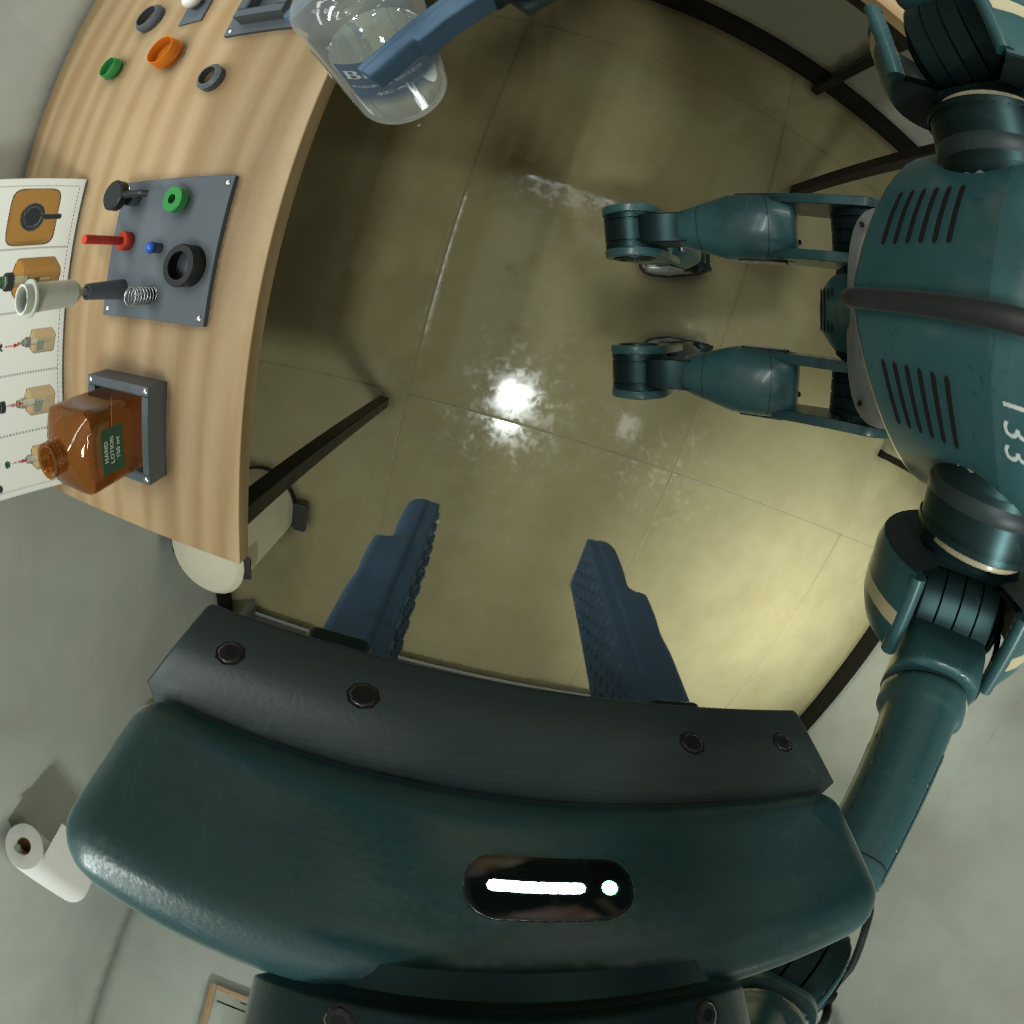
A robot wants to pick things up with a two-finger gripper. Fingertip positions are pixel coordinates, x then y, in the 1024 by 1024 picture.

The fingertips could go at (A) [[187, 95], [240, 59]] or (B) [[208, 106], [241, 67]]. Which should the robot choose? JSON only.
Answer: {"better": "A", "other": "misses"}

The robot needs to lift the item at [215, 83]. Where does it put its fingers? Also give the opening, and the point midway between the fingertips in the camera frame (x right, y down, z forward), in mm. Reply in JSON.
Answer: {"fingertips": [[196, 97], [229, 60]], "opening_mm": 54, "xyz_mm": [-317, -459, 224]}

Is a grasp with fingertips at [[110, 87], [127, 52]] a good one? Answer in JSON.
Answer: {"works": true}

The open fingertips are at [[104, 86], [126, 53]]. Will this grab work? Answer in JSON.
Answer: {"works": true}

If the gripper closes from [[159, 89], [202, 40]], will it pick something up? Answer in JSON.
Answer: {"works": false, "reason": "misses"}

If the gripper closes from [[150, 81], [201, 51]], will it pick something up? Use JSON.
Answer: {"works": false, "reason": "slips"}

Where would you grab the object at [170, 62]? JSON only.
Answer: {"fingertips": [[151, 76], [190, 44]]}

